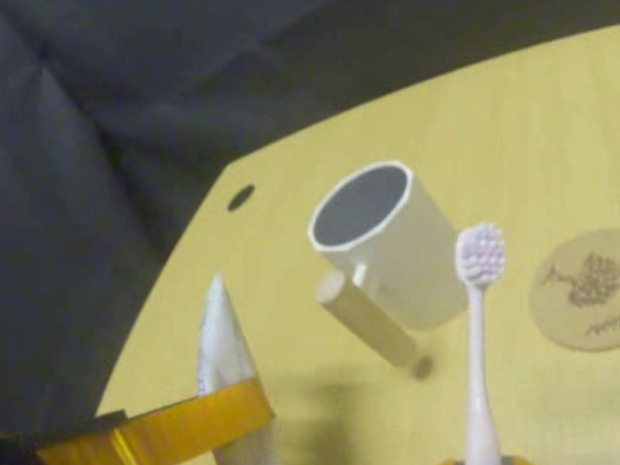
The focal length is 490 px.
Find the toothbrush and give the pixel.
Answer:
(480, 387)

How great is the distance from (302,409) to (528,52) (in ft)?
1.76

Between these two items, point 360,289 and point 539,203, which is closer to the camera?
point 360,289

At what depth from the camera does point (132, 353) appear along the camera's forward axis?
0.63 m

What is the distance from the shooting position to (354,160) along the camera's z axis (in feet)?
1.89

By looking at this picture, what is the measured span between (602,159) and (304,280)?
28.7cm

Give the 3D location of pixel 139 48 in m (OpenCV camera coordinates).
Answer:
(-0.355, -0.386, 0.811)

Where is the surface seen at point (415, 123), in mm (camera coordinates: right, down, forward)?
(121, -151, 556)

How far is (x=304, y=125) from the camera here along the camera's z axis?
811 millimetres

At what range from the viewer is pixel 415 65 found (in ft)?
2.09

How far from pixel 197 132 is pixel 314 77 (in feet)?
1.01

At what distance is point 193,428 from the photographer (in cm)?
19.3

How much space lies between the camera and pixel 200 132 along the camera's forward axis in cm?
92.0

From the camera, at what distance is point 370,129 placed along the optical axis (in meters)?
0.62

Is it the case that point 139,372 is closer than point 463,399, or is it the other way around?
point 463,399

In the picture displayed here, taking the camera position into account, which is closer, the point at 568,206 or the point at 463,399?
the point at 463,399

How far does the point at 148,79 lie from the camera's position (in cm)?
86.3

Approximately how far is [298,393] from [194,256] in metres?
0.40
